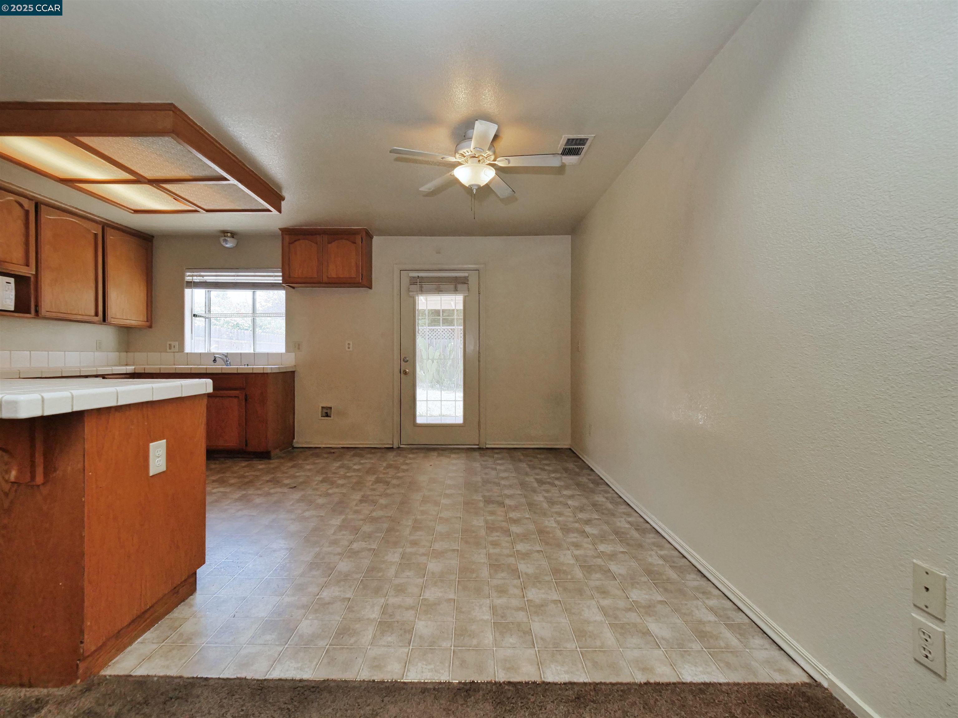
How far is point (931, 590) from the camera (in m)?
0.949
